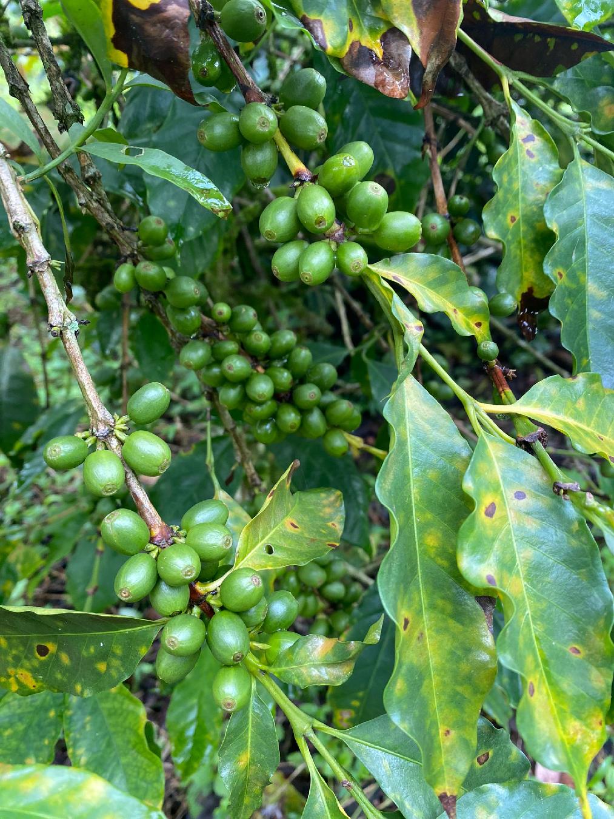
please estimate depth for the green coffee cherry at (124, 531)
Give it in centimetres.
22.4
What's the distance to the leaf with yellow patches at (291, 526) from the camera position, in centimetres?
27.1
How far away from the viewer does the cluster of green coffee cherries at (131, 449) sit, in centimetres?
23.5
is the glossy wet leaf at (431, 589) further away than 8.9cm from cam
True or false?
True
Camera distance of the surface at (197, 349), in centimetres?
32.2
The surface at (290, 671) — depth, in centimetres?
23.0
